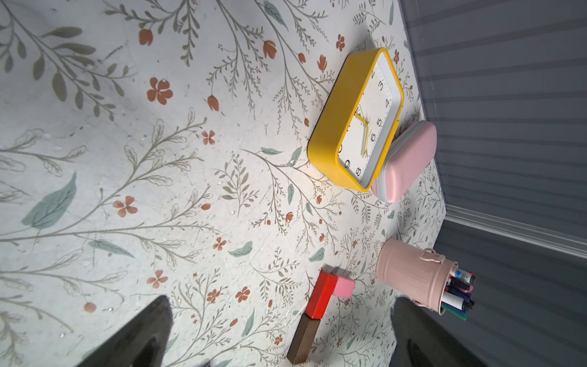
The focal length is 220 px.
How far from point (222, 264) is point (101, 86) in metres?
0.160

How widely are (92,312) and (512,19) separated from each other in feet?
1.859

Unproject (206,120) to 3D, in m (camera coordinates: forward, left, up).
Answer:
(0.178, 0.070, 0.048)

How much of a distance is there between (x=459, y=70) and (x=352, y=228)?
0.339 m

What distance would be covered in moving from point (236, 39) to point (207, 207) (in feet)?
0.442

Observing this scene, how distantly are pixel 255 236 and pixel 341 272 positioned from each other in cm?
20.0

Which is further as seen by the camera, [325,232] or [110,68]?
[325,232]

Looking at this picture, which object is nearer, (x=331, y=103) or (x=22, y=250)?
(x=22, y=250)

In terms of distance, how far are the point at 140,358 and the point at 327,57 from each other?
280mm

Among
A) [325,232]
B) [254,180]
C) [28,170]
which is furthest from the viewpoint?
[325,232]

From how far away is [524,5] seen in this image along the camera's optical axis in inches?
12.11

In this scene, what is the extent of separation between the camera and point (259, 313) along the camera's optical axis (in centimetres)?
26.2

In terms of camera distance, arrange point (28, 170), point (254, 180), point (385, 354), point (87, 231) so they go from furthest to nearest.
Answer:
point (385, 354) → point (254, 180) → point (87, 231) → point (28, 170)

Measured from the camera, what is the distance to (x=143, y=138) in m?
0.151

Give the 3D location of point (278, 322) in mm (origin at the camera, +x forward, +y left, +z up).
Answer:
(288, 19, -167)

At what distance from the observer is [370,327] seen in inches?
19.94

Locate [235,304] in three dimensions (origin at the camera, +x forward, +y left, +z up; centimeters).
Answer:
(23.4, 6.2, -11.9)

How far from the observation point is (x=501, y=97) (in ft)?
1.382

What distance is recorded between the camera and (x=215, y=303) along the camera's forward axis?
0.710 feet

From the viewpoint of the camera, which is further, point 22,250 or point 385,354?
point 385,354

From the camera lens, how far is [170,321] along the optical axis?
95mm

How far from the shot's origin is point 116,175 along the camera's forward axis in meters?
0.145

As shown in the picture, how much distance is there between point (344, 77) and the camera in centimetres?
26.7
